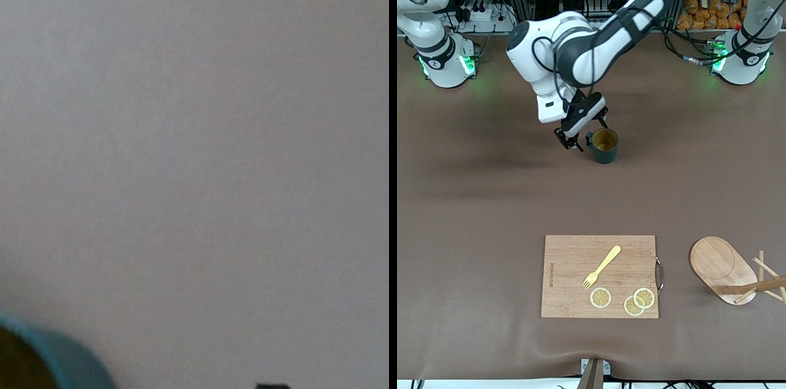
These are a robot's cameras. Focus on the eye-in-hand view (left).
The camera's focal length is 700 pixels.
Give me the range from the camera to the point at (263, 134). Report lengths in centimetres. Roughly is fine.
35 centimetres
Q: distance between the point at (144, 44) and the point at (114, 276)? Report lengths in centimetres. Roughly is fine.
12 centimetres
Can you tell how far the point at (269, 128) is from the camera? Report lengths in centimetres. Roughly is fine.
35 centimetres
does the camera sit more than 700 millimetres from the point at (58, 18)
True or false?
false
